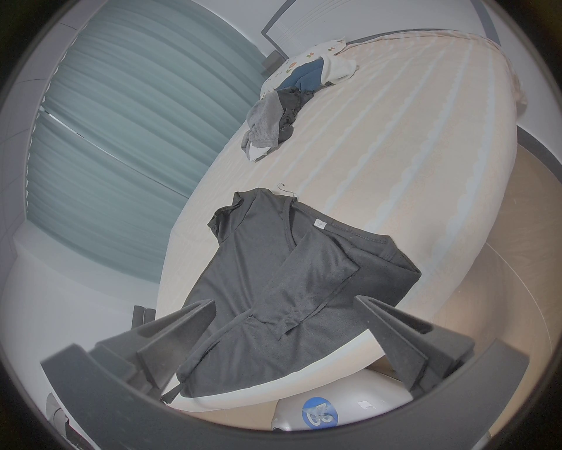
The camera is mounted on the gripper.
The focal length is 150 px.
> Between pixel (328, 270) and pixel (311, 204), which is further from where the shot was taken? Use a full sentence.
Between pixel (311, 204) and pixel (328, 270), the more distant from the lens is pixel (311, 204).
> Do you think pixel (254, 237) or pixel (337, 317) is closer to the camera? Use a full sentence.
Measured from the camera, the closer of pixel (254, 237) and pixel (337, 317) is pixel (337, 317).
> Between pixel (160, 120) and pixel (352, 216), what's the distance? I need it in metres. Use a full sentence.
In the real scene, pixel (160, 120) and pixel (352, 216) are separated by 1.805 m, point to point.
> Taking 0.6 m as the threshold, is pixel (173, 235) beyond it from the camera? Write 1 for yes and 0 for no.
1
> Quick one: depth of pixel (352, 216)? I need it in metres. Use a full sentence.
The range from the camera to pixel (352, 216) is 0.188 m.
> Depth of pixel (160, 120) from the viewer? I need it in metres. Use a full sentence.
Pixel (160, 120) sits 1.033 m from the camera.
